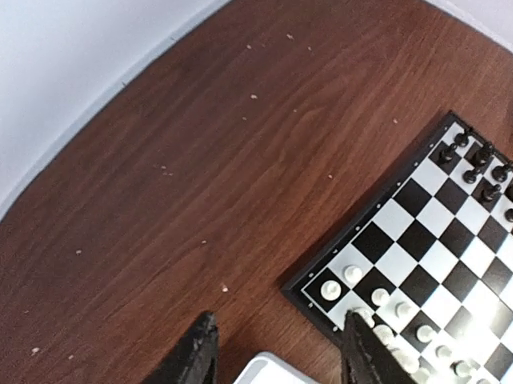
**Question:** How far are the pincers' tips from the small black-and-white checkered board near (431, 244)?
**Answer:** 10.2 inches

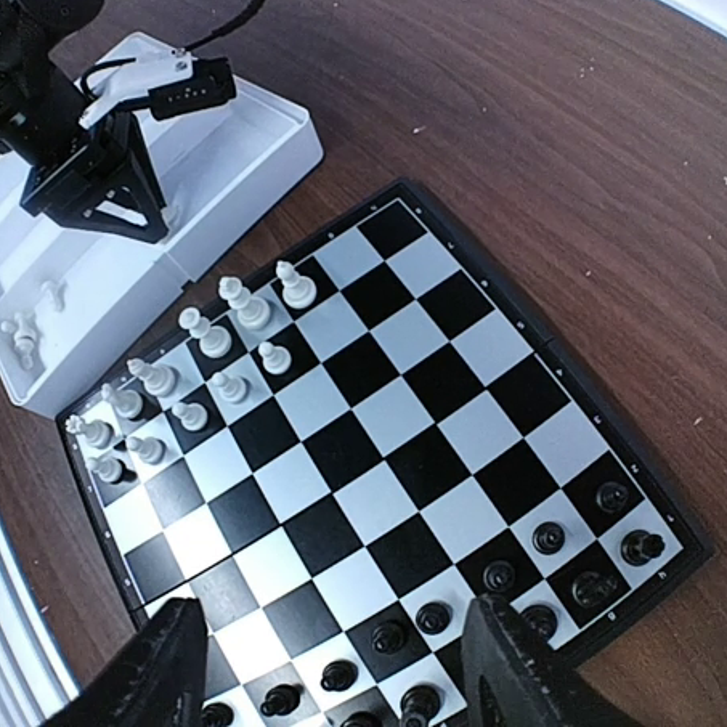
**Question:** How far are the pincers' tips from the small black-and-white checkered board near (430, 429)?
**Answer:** 7.2 inches

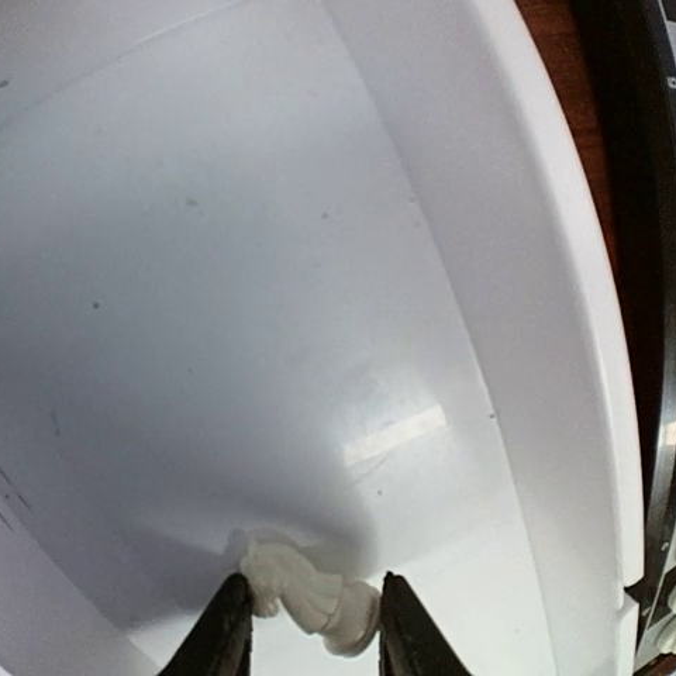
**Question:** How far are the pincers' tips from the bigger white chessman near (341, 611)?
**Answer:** 0.3 inches

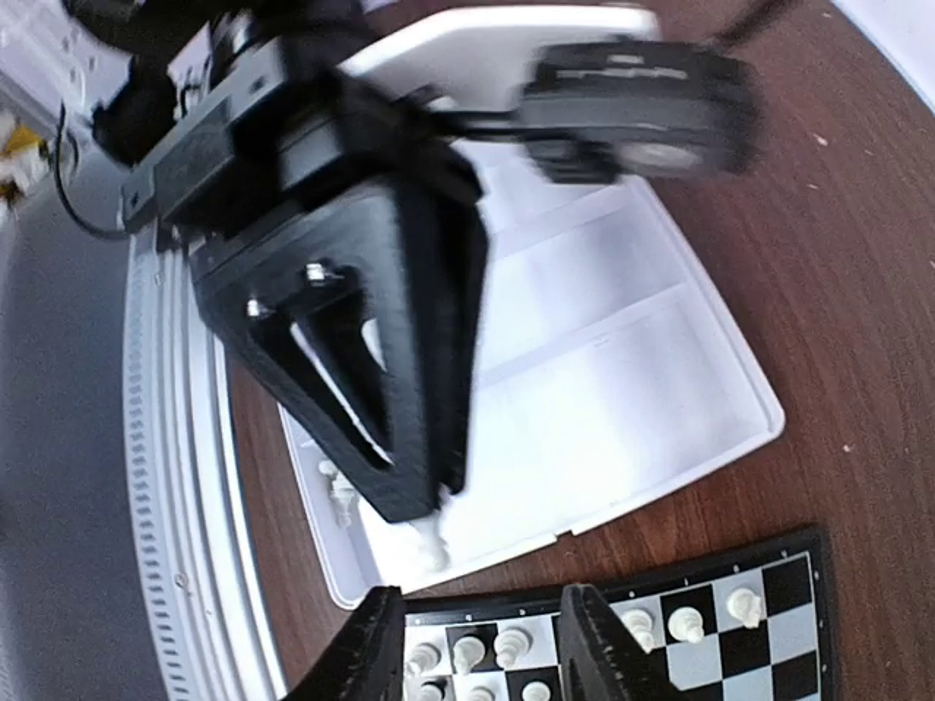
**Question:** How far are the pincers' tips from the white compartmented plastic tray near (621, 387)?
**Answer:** 8.9 inches

